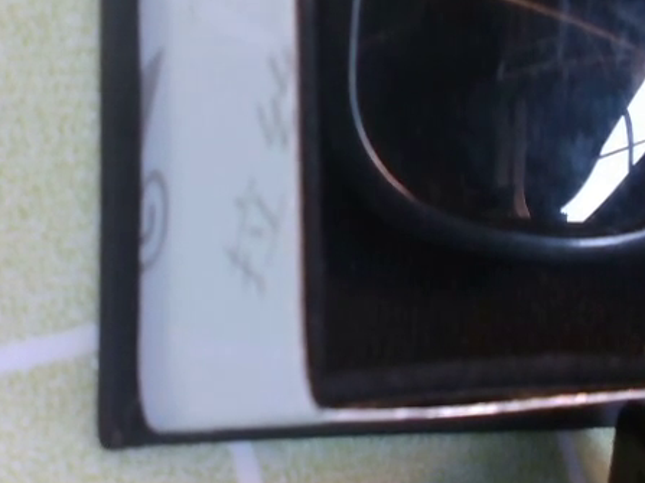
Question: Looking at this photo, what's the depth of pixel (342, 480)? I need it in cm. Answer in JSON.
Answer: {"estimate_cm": 10.1}

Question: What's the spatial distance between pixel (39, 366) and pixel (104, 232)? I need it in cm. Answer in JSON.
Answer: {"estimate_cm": 1.5}

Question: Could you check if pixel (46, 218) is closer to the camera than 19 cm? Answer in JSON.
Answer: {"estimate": true}

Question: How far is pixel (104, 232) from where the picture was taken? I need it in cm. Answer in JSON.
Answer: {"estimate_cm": 9.3}

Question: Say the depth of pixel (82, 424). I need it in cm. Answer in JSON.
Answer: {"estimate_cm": 8.9}

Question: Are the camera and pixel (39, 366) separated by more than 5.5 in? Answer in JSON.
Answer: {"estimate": false}

